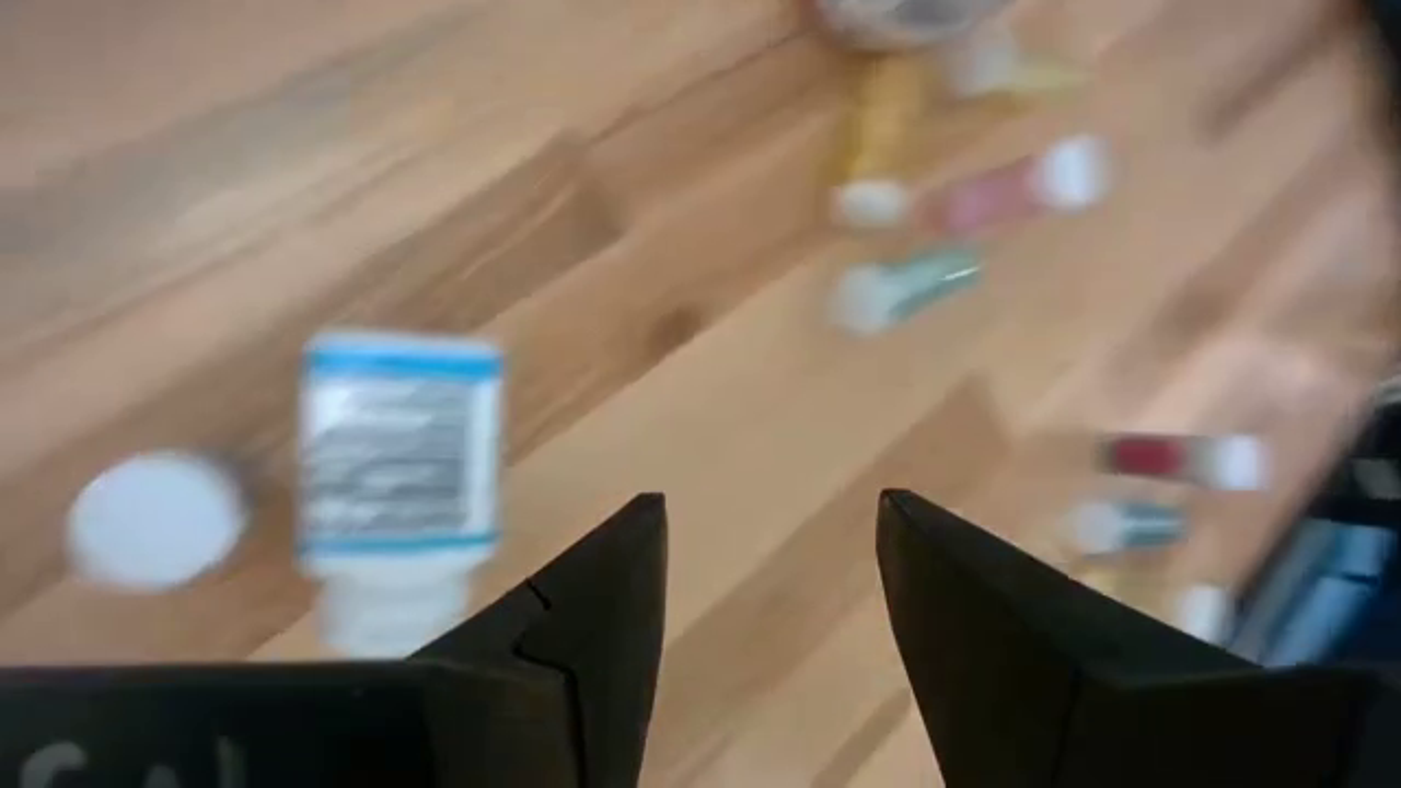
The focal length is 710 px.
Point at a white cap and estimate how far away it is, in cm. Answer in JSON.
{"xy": [154, 522], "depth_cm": 14.0}
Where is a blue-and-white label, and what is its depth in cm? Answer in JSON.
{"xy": [397, 469], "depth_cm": 18.1}
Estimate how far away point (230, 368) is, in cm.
19.8
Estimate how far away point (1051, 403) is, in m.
0.352
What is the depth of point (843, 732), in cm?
29.5
